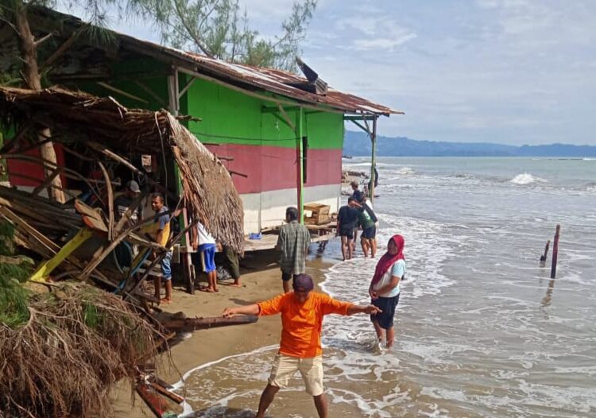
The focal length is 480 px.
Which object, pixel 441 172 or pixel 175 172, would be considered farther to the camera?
pixel 441 172

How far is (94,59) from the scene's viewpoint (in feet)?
30.3

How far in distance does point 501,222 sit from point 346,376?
57.3ft

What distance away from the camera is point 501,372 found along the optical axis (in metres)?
6.42

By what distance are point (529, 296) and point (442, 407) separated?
18.7 feet

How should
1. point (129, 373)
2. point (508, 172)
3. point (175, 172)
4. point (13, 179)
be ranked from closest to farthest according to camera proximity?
point (129, 373) < point (175, 172) < point (13, 179) < point (508, 172)

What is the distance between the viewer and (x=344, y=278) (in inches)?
435

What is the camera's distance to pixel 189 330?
462 cm

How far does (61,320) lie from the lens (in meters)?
3.46

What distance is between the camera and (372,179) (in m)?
14.6

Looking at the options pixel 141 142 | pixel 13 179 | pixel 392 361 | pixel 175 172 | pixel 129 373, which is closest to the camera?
pixel 129 373

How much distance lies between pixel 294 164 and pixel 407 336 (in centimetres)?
598

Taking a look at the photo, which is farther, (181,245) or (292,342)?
(181,245)

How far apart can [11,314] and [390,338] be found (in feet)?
16.6

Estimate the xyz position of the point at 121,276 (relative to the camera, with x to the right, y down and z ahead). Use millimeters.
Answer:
(-1843, 703, 5000)

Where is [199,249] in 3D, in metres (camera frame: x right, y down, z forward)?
(-1.77, 0.73, 8.55)

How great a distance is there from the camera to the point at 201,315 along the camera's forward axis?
7.48 metres

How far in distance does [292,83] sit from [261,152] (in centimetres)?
184

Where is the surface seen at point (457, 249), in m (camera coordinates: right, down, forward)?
(5.05, 1.27, 15.12)

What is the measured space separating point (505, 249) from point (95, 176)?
12.4m

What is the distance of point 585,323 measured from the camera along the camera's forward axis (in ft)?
27.9

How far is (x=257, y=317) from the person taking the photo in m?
4.39

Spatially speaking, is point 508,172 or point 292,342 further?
point 508,172
